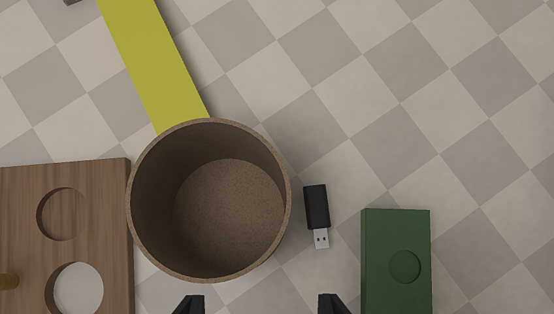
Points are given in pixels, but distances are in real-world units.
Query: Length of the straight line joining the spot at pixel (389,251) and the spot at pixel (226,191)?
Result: About 101 millimeters.
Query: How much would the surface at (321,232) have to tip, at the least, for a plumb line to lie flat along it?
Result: About 90°.
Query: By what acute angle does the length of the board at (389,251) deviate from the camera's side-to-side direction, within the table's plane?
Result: About 88°.
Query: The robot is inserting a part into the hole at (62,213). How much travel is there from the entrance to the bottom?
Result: About 7 millimeters.
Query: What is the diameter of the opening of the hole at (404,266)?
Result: About 18 millimeters.
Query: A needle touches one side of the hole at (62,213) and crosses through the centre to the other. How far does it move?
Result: About 31 millimeters.
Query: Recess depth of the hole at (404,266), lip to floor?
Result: About 5 millimeters.
